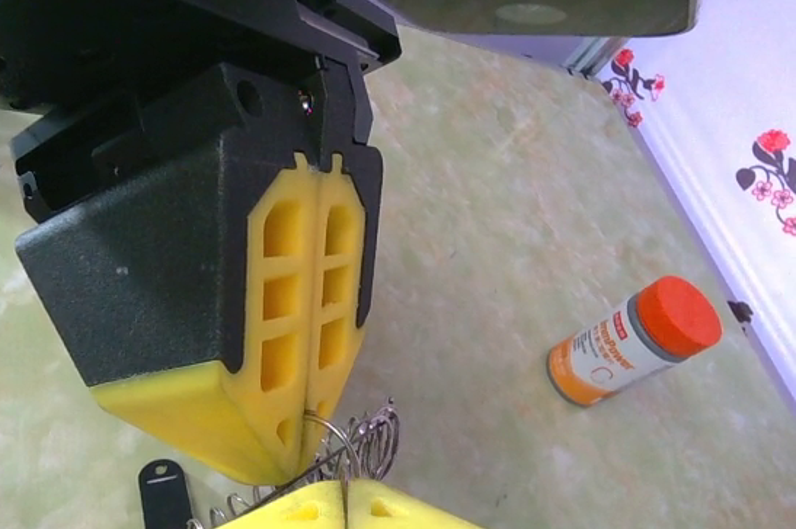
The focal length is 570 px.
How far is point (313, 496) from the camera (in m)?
0.08
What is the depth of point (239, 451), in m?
0.11
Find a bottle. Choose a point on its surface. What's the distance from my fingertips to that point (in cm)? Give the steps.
Where the fingertips would meet: at (345, 510), depth: about 9.3 cm
Bottle: at (668, 323), depth: about 34.7 cm
Forward = object depth - fingertip depth = 34.7 - 9.3 = 25.4 cm
Right of the fingertips: about 20.5 cm
Down from the fingertips: about -1.5 cm
Straight-line distance = sqrt(forward^2 + right^2 + down^2) = sqrt(25.4^2 + 20.5^2 + (-1.5)^2) = 32.7 cm
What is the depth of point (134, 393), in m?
0.10
